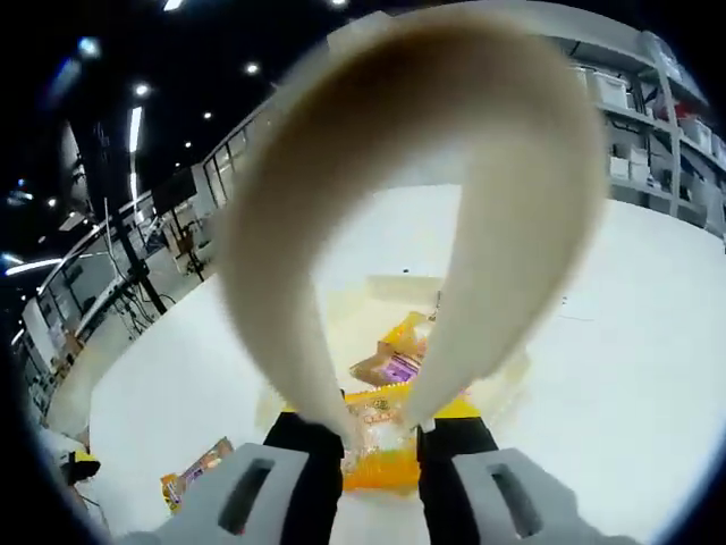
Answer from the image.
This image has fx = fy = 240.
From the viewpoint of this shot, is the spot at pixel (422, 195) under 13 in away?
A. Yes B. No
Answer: B. No
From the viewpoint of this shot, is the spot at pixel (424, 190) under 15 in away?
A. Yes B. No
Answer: B. No
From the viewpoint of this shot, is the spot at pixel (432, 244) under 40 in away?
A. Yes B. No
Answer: A. Yes
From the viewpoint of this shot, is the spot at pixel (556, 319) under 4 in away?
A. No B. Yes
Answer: A. No
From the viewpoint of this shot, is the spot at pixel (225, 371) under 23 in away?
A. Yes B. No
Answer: A. Yes
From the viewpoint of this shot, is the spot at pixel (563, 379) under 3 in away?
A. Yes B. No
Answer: B. No
